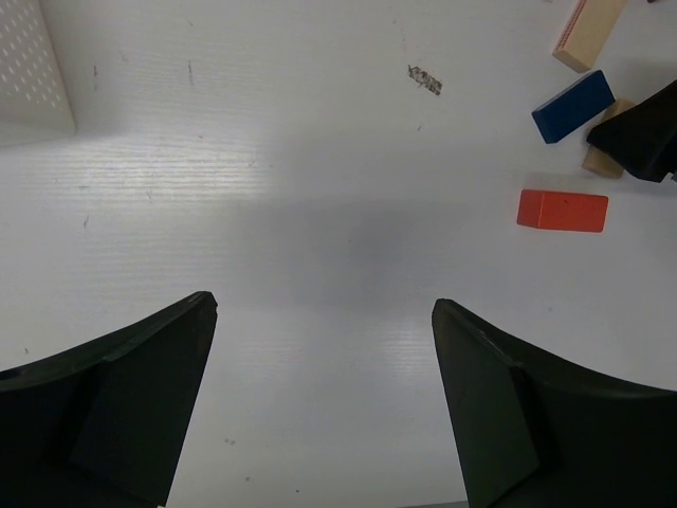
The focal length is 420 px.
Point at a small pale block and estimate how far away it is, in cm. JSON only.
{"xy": [593, 20], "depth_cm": 31.7}
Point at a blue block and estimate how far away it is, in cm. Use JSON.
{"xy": [588, 95], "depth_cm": 32.9}
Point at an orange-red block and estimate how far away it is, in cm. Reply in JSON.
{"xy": [544, 209], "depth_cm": 32.4}
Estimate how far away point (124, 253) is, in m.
0.313
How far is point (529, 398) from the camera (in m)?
0.075
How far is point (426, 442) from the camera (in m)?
0.385
